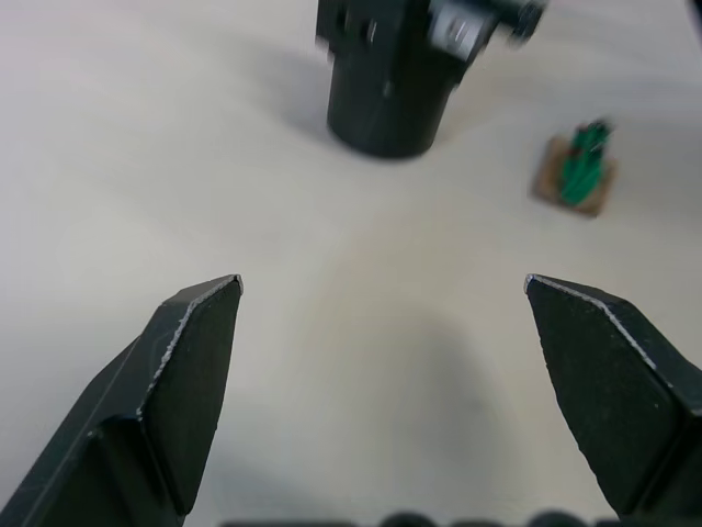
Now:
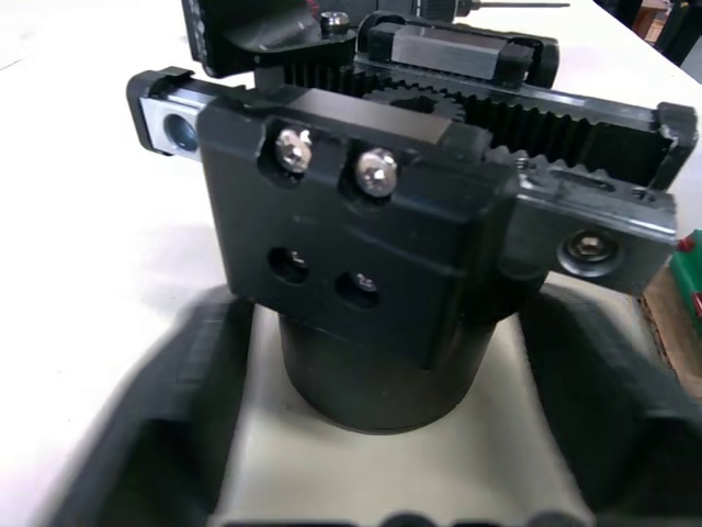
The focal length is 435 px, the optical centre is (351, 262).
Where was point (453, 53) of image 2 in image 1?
out of view
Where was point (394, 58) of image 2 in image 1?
out of view
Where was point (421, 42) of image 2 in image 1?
out of view
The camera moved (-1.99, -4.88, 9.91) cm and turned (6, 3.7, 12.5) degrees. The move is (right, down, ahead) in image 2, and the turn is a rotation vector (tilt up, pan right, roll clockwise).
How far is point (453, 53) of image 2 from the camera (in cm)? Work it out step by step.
Match in image 1: out of view, so can't triangulate
Depth by eye ~ 6.9 cm
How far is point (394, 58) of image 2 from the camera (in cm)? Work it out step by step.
Match in image 1: out of view, so can't triangulate
Depth by eye ~ 7.3 cm
